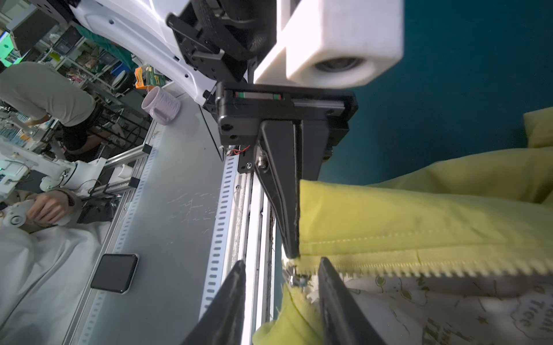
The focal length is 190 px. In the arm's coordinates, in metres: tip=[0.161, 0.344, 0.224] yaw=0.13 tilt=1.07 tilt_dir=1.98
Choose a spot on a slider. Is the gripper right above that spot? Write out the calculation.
Slider: at (294, 279)
Spot straight below the gripper: (290, 270)
Error right in the image ≈ 0.002 m
Error up in the image ≈ -0.004 m
Image right, in the arm's axes = (cos(yaw), sin(yaw)) = (cos(0.13), sin(0.13)) = (0.992, 0.130)
Image up, in the arm's axes = (-sin(yaw), cos(yaw)) = (-0.130, 0.992)
Move = error right × image right + error up × image up = 0.002 × (0.992, 0.130) + (-0.004) × (-0.130, 0.992) = (0.003, -0.004) m
New position = tip + move = (0.161, 0.344) + (0.003, -0.004) = (0.164, 0.340) m
Length of the move = √(0.003² + (-0.004)²) = 0.005 m
Lined up (within 0.02 m)? 0.005 < 0.02, so yes
